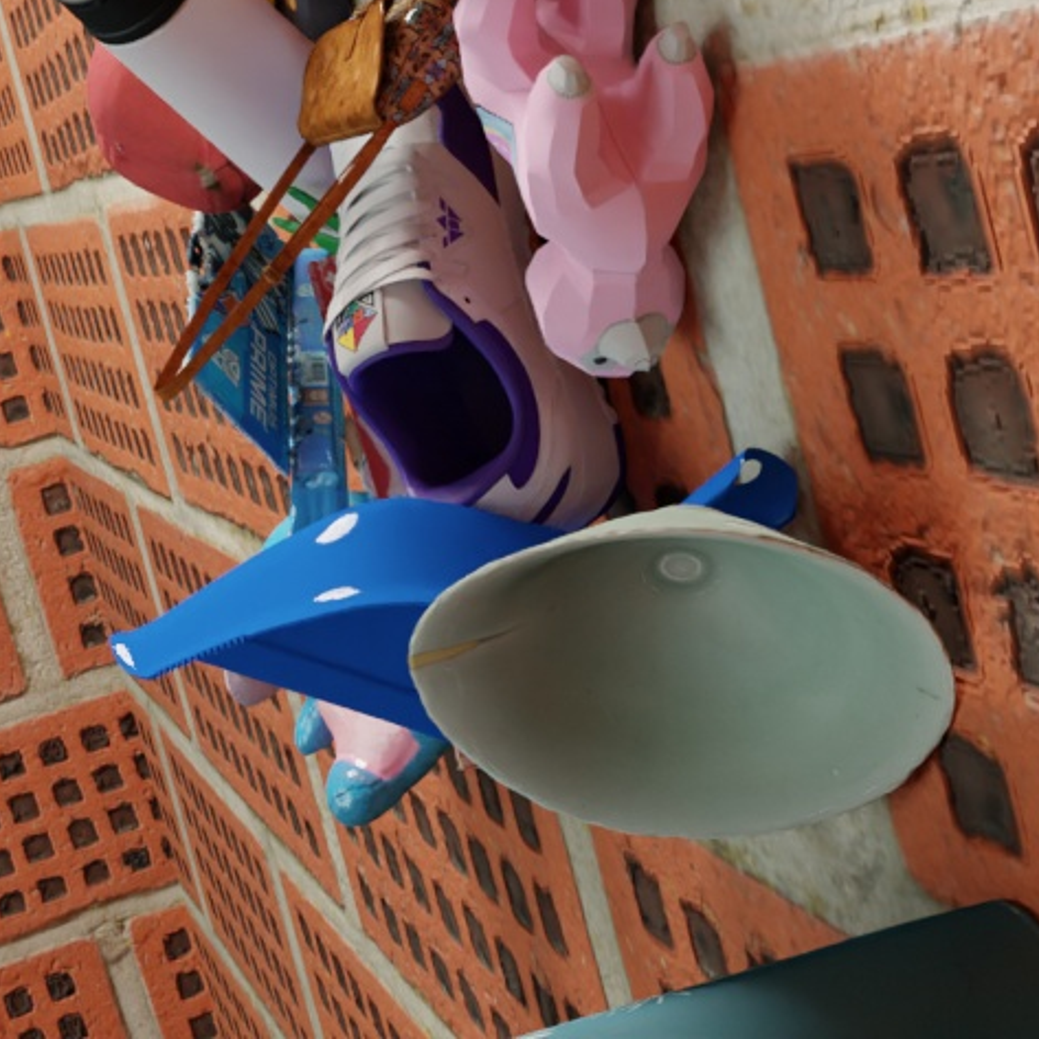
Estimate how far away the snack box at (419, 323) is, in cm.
106.4
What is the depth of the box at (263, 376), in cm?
110.9
